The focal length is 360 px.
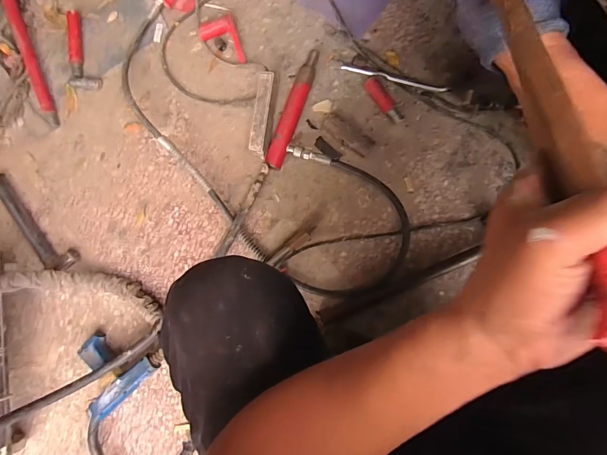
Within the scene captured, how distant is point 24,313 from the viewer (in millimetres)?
832

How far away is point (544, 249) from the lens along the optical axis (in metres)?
0.187

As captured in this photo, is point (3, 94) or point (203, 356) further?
point (3, 94)

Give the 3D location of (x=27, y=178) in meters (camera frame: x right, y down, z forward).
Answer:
(-0.670, -0.120, 0.847)

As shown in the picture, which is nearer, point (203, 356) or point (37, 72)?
point (203, 356)

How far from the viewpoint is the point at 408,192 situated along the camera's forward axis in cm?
75.3

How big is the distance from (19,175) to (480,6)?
0.996 metres

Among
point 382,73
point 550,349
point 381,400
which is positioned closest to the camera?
point 550,349

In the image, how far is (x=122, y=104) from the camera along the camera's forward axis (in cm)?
83.9

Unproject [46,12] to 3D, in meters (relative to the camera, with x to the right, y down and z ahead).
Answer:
(-0.632, -0.529, 0.858)

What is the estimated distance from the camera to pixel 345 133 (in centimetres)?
74.0

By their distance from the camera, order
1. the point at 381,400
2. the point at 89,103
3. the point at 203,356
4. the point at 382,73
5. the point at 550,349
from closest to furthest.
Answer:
the point at 550,349
the point at 381,400
the point at 203,356
the point at 382,73
the point at 89,103

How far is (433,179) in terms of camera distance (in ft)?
2.502

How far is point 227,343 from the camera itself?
1.162ft

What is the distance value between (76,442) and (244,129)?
80.4cm

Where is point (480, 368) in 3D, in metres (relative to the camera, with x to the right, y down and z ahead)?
(0.111, 0.089, 0.234)

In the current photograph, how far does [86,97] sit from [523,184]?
3.102 ft

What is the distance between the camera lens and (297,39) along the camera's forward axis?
31.67 inches

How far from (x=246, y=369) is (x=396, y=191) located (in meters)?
0.514

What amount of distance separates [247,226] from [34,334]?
0.585 meters

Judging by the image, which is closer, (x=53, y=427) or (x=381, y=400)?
(x=381, y=400)

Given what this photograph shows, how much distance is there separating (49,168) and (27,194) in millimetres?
81

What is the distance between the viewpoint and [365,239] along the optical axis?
0.761 m
